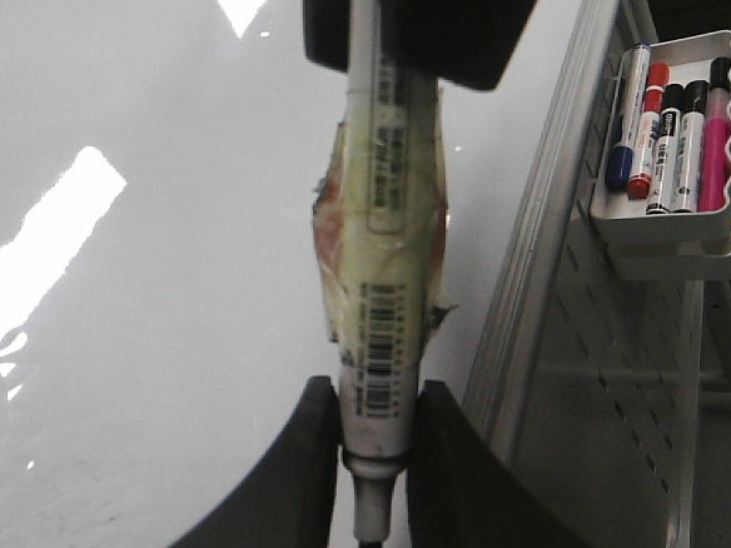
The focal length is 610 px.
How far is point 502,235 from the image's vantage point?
0.242 m

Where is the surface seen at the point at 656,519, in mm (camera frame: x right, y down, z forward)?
(230, 194, 493)

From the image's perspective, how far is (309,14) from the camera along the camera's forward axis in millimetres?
99

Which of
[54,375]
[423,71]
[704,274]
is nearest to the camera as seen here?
[423,71]

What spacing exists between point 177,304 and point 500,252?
12.0 centimetres

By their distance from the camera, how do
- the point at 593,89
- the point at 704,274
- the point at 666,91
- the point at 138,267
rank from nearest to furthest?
the point at 138,267, the point at 593,89, the point at 704,274, the point at 666,91

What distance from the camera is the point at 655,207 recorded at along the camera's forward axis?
41.3 cm

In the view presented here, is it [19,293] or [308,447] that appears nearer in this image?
[308,447]

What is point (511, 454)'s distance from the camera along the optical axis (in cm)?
19.3

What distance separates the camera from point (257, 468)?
8.2 cm

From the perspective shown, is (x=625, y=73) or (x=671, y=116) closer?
(x=671, y=116)

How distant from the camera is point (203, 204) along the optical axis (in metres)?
0.218

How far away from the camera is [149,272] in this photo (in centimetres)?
20.2

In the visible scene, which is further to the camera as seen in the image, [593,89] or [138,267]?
[593,89]

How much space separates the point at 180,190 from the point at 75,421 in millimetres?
83

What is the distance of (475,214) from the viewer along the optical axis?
0.810 feet

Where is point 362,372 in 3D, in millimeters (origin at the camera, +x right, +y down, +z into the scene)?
(0, 16, 98)

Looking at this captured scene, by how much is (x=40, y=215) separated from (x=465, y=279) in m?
0.147

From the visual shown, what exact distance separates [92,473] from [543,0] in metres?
0.311

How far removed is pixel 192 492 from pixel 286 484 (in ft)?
0.363

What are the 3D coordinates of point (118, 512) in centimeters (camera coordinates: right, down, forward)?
(-6.6, 6.3, 16.9)

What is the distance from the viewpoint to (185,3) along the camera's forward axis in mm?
261
